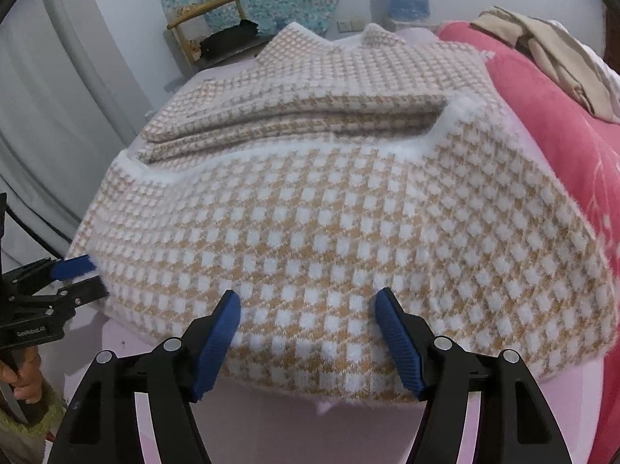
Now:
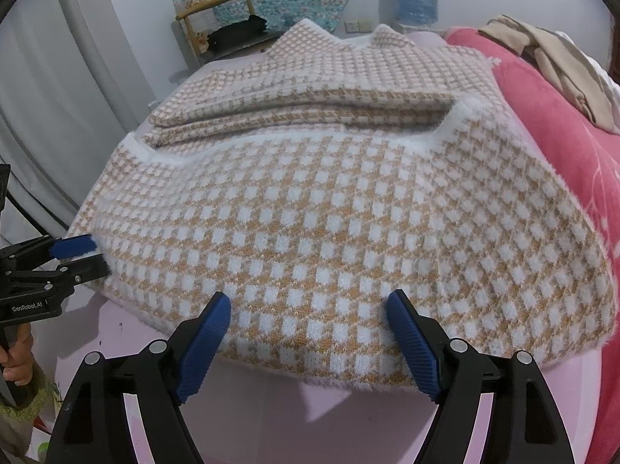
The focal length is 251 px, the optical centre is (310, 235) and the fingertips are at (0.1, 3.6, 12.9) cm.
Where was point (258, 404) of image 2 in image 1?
[253, 421]
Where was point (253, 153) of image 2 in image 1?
[239, 171]
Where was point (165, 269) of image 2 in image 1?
[157, 293]
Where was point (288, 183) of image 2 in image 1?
[274, 203]
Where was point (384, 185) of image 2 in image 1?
[373, 199]
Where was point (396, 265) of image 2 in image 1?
[387, 282]
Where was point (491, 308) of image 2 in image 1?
[486, 324]
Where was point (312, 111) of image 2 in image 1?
[300, 120]
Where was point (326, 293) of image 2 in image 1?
[315, 313]
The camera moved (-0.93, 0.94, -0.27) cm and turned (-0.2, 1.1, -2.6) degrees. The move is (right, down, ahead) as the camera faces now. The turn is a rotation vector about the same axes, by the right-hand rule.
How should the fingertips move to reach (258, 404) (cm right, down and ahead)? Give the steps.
Match in image 1: (253, 421)
Lens distortion: too large to triangulate
Depth: about 10.9 cm
Right of the camera: about -2.8 cm
Down from the camera: about 9.0 cm
Offset = (right, down, depth) - fingertips = (-2.8, 9.0, 10.9) - (0.1, 3.6, 12.9) = (-2.9, 5.4, -2.0) cm
Between the fingers? no
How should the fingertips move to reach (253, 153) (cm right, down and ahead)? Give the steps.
Match in image 1: (239, 171)
Lens distortion: small
With the camera's turn undone = (239, 171) rotated by (0.2, -1.1, 2.6) degrees = (237, 166)
Parallax in x = 237 - 253 = -16 px
Pixels from centre = 237 - 310 = -73 px
Depth = (focal length * move right - pixels from centre * move ahead) / parallax = (251 * (-0.93) - (-73) * (-0.27)) / (-16) = (-233.43 - 19.71) / (-16) = -253.14 / (-16) = 15.8 cm
Right of the camera: about -3.8 cm
Down from the camera: about -5.5 cm
Offset = (right, down, depth) - fingertips = (-3.8, -5.5, 15.8) - (0.1, 3.6, 12.9) = (-3.9, -9.1, 2.9) cm
Between the fingers? no
